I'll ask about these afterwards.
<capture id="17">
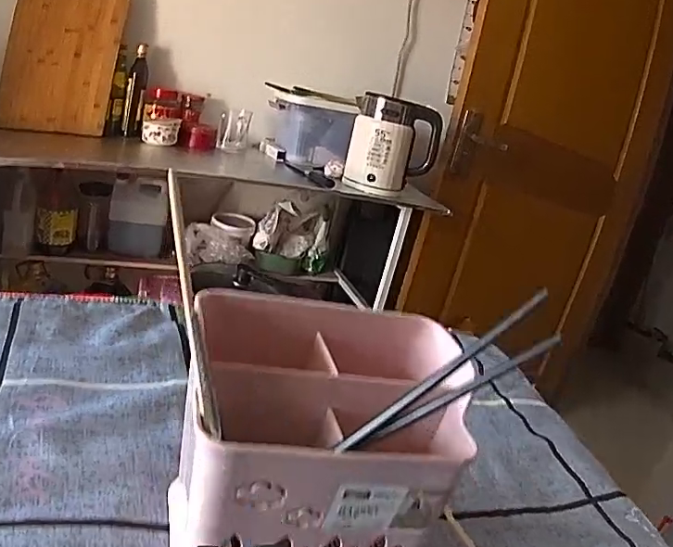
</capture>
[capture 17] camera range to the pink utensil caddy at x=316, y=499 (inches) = 10.3
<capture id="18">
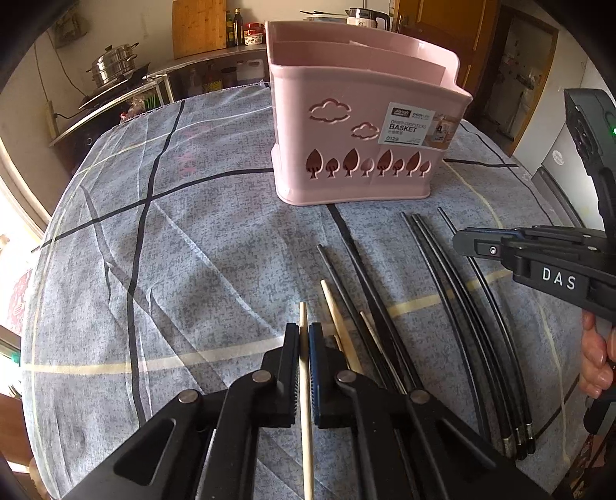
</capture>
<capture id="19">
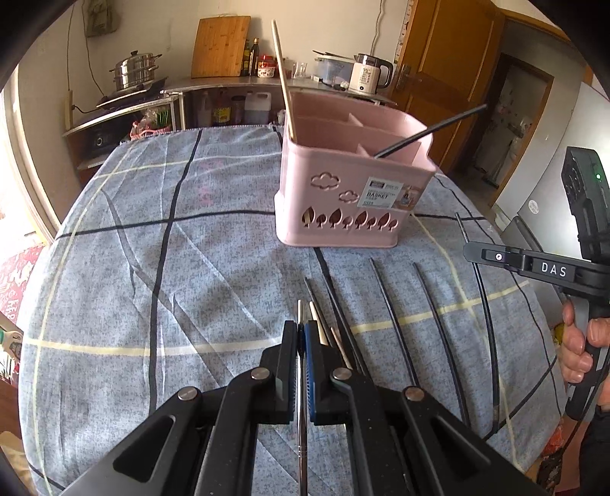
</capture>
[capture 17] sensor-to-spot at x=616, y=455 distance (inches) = 80.7
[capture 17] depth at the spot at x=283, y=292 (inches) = 57.1
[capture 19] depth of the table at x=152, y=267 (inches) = 7.8
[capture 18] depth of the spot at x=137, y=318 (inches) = 5.1
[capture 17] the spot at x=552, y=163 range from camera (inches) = 63.1
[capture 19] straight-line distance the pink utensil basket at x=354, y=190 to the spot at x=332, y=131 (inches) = 2.4
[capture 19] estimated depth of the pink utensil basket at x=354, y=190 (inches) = 8.0
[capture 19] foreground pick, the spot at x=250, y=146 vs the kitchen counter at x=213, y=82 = spot at x=250, y=146
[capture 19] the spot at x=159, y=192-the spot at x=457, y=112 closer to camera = spot at x=159, y=192
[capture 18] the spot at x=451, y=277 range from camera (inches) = 6.0
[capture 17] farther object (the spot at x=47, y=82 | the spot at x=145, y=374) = spot at x=47, y=82
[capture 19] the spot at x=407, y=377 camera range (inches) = 6.8
